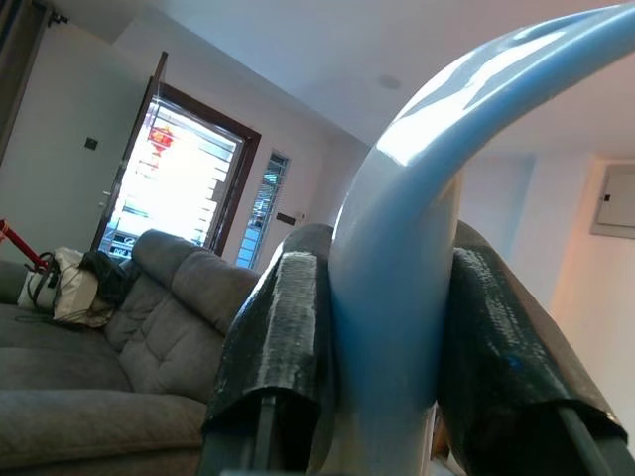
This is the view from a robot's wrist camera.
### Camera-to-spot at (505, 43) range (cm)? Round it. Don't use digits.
seven centimetres

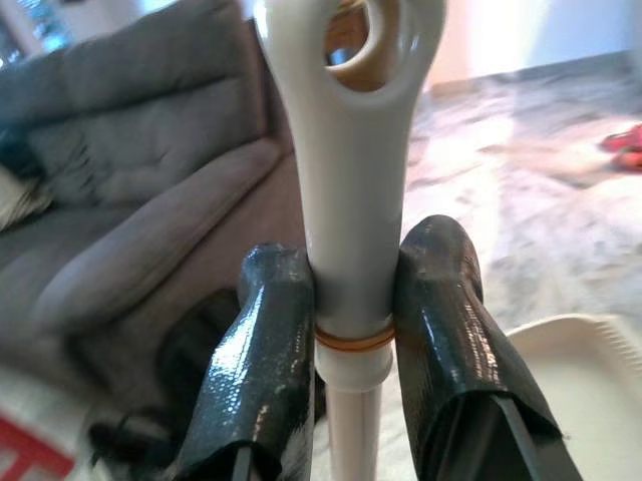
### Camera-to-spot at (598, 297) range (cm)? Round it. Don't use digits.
one hundred five centimetres

